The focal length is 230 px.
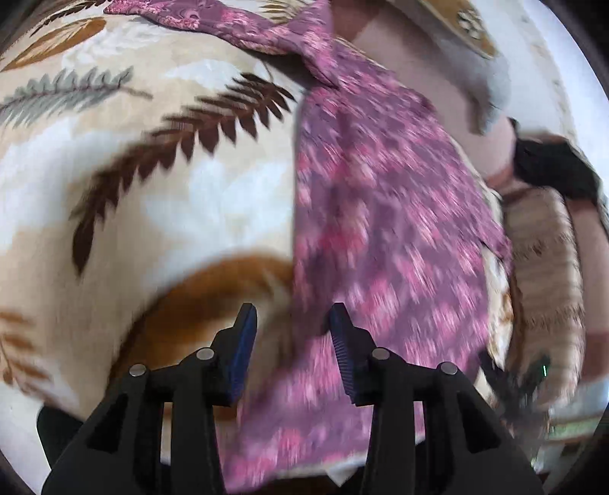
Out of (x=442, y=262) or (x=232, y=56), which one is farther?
(x=442, y=262)

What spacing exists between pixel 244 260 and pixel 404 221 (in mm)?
170

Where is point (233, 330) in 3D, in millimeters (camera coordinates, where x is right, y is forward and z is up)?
(-27, 94, -35)

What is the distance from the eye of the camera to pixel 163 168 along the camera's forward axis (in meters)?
0.123

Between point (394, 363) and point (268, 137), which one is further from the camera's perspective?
point (268, 137)

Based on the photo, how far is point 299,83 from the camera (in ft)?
0.665

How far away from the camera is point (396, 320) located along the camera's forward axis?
186 mm

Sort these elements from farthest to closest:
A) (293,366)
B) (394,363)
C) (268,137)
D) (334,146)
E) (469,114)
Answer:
(469,114)
(334,146)
(268,137)
(293,366)
(394,363)

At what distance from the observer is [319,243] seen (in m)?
0.165

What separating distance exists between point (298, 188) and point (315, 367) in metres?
0.129

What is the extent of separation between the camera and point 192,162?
5.26 inches

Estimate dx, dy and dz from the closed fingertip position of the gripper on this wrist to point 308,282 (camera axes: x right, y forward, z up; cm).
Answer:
(0.9, 2.6, 1.2)

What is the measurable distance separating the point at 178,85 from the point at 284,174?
0.114m

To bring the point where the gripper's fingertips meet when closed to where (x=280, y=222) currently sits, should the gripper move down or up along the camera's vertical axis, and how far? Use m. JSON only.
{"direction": "up", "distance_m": 0.053}

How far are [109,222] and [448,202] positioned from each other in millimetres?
421

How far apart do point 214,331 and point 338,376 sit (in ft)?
0.300

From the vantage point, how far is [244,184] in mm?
151

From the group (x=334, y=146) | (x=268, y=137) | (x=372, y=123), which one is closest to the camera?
(x=268, y=137)

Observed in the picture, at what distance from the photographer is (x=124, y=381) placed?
55mm

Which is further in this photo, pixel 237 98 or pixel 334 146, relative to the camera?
pixel 334 146

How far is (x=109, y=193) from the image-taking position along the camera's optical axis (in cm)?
10.3

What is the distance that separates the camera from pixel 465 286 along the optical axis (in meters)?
0.281

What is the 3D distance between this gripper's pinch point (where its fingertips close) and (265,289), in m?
0.025

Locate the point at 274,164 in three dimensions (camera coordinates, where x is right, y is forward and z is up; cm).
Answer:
(-1.5, 16.7, 6.4)

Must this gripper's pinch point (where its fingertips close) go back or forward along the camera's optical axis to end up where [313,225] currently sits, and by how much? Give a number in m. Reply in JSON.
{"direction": "forward", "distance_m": 0.035}

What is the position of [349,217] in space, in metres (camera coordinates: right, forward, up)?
(0.043, 0.183, 0.025)

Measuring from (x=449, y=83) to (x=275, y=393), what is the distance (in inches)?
26.87
